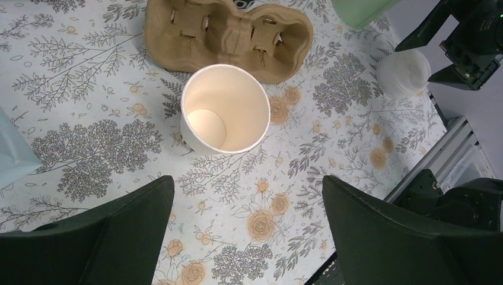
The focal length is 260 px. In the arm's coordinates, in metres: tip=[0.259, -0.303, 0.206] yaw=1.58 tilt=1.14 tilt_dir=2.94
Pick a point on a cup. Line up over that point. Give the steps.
Cup: at (226, 108)
Spot straight below the gripper: (187, 190)
Error right in the image ≈ 0.036 m
Error up in the image ≈ 0.103 m
Image right, in the arm's axes = (cos(yaw), sin(yaw)) = (cos(1.58), sin(1.58)) = (-0.009, 1.000)
Image up, in the arm's axes = (-sin(yaw), cos(yaw)) = (-1.000, -0.009)
Move = error right × image right + error up × image up = 0.036 × (-0.009, 1.000) + 0.103 × (-1.000, -0.009) = (-0.103, 0.035) m
Target = tip + move = (0.259, -0.303) + (-0.103, 0.035) = (0.156, -0.268) m
Length of the move = √((-0.103)² + 0.035²) = 0.109 m
Lined up to begin with (within 0.02 m)? 0.109 ≥ 0.02, so no
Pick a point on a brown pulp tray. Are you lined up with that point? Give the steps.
Brown pulp tray: at (200, 32)
Spot straight below the gripper: (187, 190)
Error right in the image ≈ 0.000 m
Error up in the image ≈ 0.211 m
Image right, in the arm's axes = (cos(yaw), sin(yaw)) = (cos(1.58), sin(1.58)) = (-0.009, 1.000)
Image up, in the arm's axes = (-sin(yaw), cos(yaw)) = (-1.000, -0.009)
Move = error right × image right + error up × image up = 0.000 × (-0.009, 1.000) + 0.211 × (-1.000, -0.009) = (-0.211, -0.002) m
Target = tip + move = (0.259, -0.303) + (-0.211, -0.002) = (0.048, -0.305) m
Length of the move = √((-0.211)² + (-0.002)²) = 0.211 m
Lined up (within 0.02 m)? 0.211 ≥ 0.02, so no
